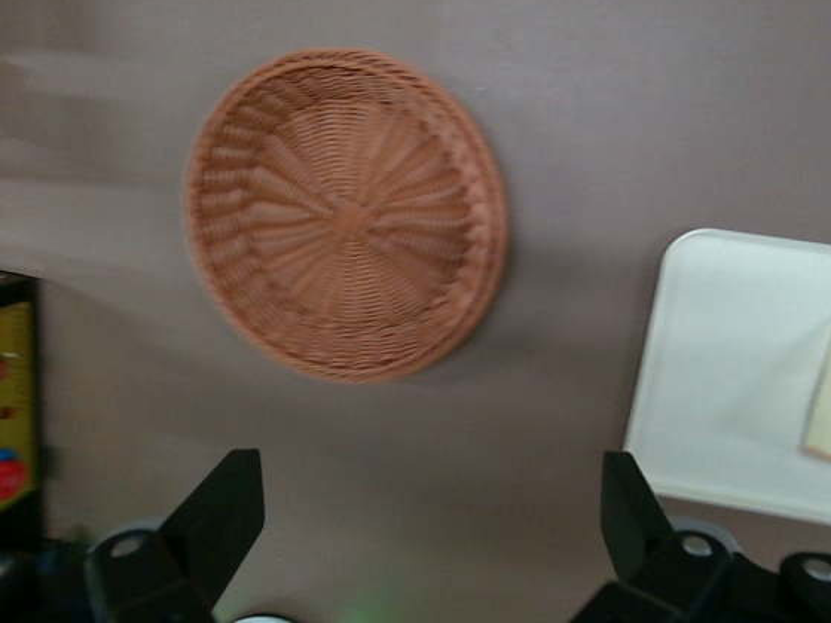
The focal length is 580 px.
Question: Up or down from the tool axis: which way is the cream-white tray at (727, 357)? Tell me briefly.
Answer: It's down.

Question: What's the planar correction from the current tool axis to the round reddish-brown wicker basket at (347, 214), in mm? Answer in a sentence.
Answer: To center the round reddish-brown wicker basket on the tool axis, the gripper moves 110 millimetres left and 44 millimetres up.

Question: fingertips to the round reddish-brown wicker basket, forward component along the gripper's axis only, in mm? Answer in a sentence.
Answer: The forward offset of the round reddish-brown wicker basket from the gripper's fingertips along the approach axis is 390 millimetres.

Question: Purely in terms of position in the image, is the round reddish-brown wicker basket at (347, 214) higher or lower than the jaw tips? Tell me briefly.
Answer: The round reddish-brown wicker basket at (347, 214) is higher in the image.

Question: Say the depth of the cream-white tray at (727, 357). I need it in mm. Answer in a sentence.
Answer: The distance between the lens and the cream-white tray is 537 millimetres.

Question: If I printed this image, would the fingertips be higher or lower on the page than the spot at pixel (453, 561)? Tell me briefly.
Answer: The fingertips are higher in the image.

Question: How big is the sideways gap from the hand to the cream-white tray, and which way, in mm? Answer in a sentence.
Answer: The TCP must translate sideways to align with the cream-white tray, by 246 millimetres right.

